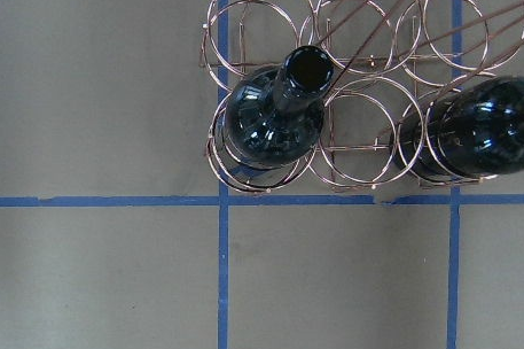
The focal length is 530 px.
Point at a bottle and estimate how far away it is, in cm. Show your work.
Position in the image: (486, 131)
Edges: (477, 85), (482, 176)
Span in the image = √((482 − 477)² + (176 − 85)²) = 91 px
Actual span ≈ 6.7 cm
Distance = focal length × actual span / span in the image = 530 × 6.7 / 91 = 39.0 cm
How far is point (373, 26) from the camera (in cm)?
53.7
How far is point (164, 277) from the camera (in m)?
0.547
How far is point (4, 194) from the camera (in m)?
0.541
